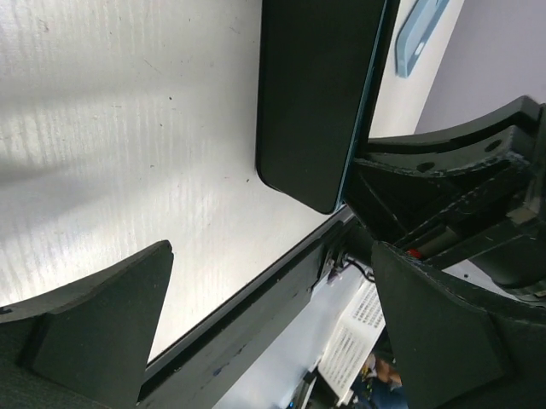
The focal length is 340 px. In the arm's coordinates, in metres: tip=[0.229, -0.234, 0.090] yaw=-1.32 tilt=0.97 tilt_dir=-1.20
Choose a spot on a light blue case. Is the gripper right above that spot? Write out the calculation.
Light blue case: at (421, 21)
Spot straight below the gripper: (155, 185)
Offset right in the image: about 0.407 m
Offset up in the image: about -0.009 m (measured parallel to the ground, though from here the point appears above the landing spot)
Image right, in the arm's axes = (cos(yaw), sin(yaw)) = (cos(-1.32), sin(-1.32)) = (0.248, -0.969)
Image up, in the arm's axes = (-sin(yaw), cos(yaw)) = (0.969, 0.248)
Move = offset right * image right + offset up * image up = 0.407 * (0.248, -0.969) + (-0.009) * (0.969, 0.248) = (0.092, -0.397) m
Goal = tip + move = (0.229, -0.234) + (0.092, -0.397) = (0.321, -0.631) m
Length of the move = sqrt(0.092^2 + (-0.397)^2) = 0.408 m
Lined up (within 0.02 m)? 0.408 >= 0.02, so no
